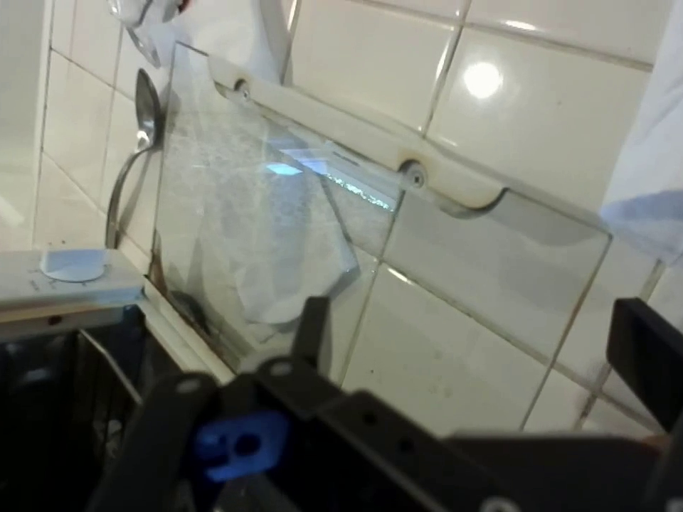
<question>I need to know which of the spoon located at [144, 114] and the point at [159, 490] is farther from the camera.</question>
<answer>spoon located at [144, 114]</answer>
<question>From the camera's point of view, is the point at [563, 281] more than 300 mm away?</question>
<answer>no</answer>
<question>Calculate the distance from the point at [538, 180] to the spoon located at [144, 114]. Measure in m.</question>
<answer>0.316</answer>
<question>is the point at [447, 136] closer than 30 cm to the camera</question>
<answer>yes</answer>
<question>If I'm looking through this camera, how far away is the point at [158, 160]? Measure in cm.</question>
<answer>41.7</answer>
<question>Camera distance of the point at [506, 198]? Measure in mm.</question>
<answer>213</answer>
